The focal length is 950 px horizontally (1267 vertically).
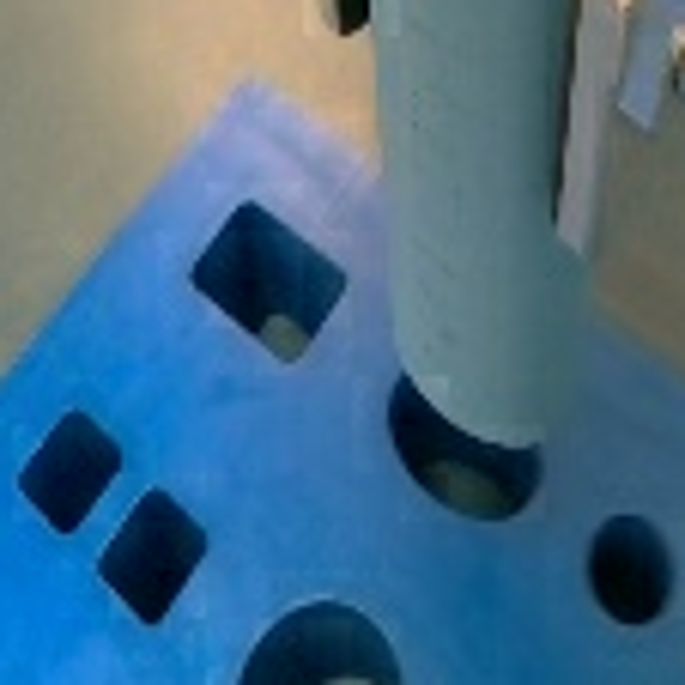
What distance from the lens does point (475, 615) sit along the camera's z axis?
0.239m

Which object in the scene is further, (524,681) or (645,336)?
(645,336)

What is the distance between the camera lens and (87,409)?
0.910 feet

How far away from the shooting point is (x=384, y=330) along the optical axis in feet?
0.901

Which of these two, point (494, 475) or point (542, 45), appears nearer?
point (542, 45)

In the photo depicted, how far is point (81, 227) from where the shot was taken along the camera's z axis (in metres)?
0.368

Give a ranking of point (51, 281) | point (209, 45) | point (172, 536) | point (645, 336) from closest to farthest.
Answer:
point (172, 536)
point (645, 336)
point (51, 281)
point (209, 45)

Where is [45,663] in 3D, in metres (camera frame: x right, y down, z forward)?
(-0.074, 0.061, 0.249)

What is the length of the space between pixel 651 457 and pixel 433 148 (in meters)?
0.140

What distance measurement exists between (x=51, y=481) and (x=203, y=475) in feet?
0.163

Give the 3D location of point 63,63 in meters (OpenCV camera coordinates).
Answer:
(-0.116, -0.088, 0.404)

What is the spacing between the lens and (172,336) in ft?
0.929

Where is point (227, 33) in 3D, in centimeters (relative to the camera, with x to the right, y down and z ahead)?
(-4.8, -9.8, 40.1)

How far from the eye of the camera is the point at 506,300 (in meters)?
0.149

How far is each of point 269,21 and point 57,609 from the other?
0.216m

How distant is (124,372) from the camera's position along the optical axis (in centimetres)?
28.1

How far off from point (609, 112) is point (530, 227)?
27 millimetres

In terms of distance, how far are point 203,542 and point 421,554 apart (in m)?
0.062

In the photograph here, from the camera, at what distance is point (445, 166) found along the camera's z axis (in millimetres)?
135

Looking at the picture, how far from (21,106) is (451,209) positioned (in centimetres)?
30.2

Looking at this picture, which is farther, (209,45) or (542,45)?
(209,45)

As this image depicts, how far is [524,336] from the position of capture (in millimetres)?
155

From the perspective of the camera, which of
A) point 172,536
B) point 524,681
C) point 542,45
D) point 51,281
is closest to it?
point 542,45
